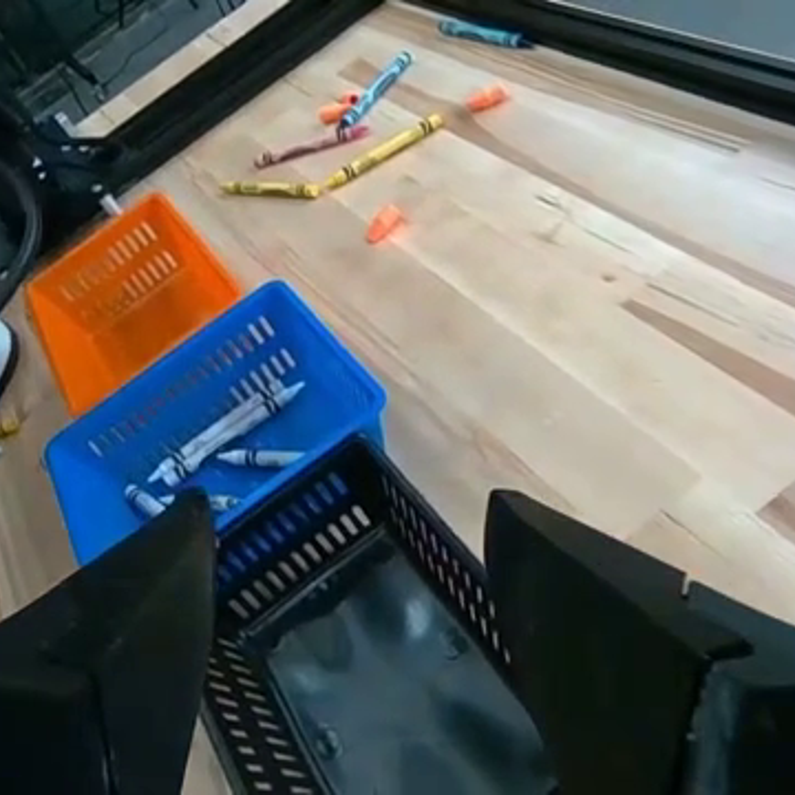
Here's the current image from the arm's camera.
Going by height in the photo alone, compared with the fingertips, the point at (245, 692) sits lower.
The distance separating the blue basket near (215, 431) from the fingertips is 0.29 m.
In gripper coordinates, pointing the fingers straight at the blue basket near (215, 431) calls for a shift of 0.05 m left and 0.10 m down.
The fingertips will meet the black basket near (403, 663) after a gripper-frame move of 0.03 m right, 0.15 m down and 0.14 m forward.
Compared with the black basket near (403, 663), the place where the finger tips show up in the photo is higher.
